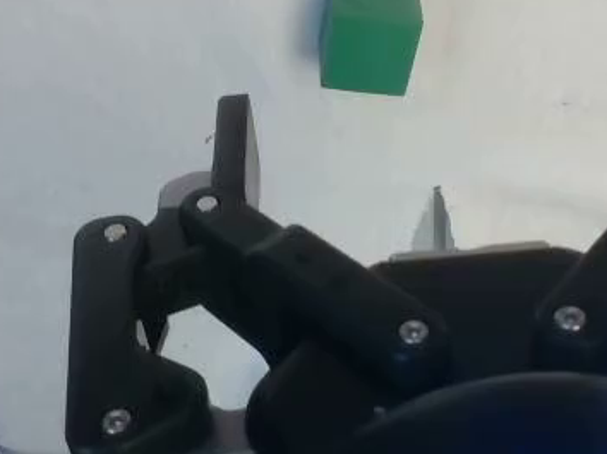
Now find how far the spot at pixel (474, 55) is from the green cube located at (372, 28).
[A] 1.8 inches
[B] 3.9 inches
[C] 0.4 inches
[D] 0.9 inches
B
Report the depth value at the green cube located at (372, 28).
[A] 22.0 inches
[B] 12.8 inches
A
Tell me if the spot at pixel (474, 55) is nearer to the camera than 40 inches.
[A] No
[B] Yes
B
